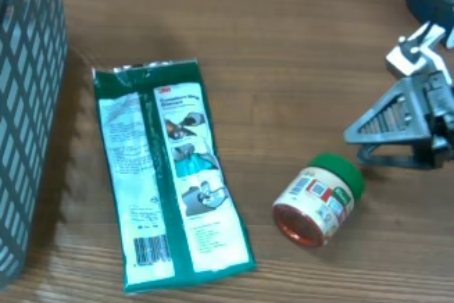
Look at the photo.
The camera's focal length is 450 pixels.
Input: Counting pixel columns from the left edge, does the barcode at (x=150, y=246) come after the middle column?
Output: No
Input: Asked which side of the barcode the jar is on, which answer would be a lie, left or right?
Output: Left
Input: Sorting by position in the frame with the lowest in the image listed first, which of the jar or the barcode comes first?
Output: The barcode
Input: Which side edge of the frame is the jar farthest from: left or right?
Output: Left
Input: Suppose you tipped the photo onto its side so its top edge faced right. Which of the jar or the barcode would sit nearer the right edge?
Output: The jar
